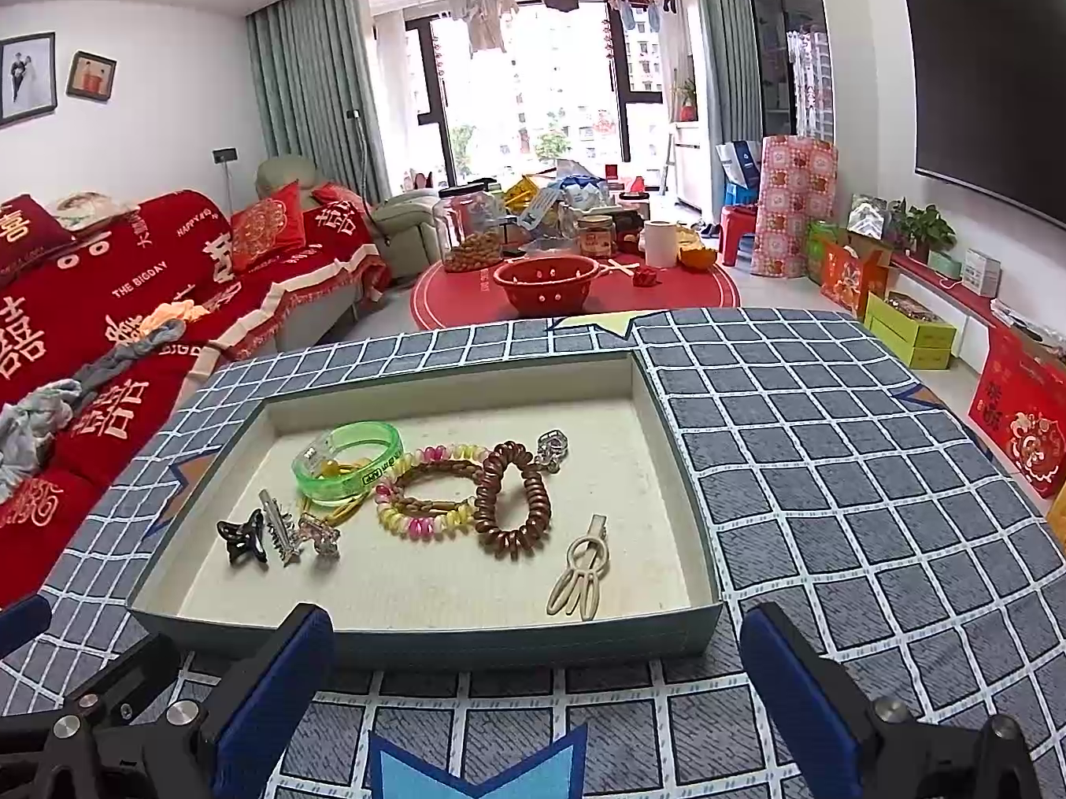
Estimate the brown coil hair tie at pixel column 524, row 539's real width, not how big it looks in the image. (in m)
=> About 0.037 m
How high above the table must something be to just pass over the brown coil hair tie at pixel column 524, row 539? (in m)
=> About 0.030 m
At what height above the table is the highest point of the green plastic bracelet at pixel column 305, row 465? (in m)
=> About 0.020 m
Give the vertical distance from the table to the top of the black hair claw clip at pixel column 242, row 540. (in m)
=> About 0.024 m
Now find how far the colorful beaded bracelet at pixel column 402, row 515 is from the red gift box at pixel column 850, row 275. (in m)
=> About 2.266 m
